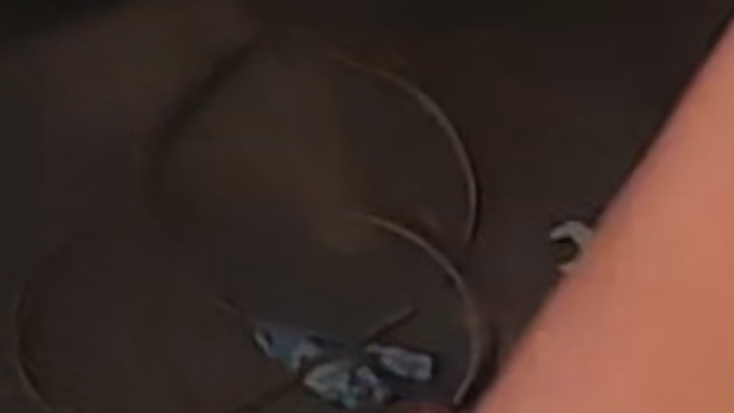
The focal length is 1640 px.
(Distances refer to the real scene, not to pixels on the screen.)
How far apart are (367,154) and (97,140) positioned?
0.210 metres

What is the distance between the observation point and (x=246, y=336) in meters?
1.255

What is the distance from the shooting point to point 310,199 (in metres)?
1.302

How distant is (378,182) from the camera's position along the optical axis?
1.297 m

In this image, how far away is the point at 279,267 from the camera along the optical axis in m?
1.299

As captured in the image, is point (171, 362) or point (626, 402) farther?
point (171, 362)

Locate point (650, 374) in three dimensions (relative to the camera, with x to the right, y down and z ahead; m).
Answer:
(0.064, 0.038, 0.372)

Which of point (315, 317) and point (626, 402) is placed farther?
point (315, 317)

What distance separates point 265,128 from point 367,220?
108 millimetres

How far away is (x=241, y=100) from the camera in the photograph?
1298 millimetres

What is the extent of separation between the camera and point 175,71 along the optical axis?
4.223 feet

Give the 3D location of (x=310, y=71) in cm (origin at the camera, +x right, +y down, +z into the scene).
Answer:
(-4.5, -10.6, 129.2)

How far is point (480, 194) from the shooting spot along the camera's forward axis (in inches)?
50.31

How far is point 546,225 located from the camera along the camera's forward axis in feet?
4.138

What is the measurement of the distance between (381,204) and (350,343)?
123 millimetres

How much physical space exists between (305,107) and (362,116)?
0.149ft

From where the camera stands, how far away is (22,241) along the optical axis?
1288 mm

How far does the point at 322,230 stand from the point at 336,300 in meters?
0.057

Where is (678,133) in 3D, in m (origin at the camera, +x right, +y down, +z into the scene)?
(0.067, -0.016, 0.351)

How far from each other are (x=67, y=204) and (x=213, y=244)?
0.117m

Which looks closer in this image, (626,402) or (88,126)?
(626,402)
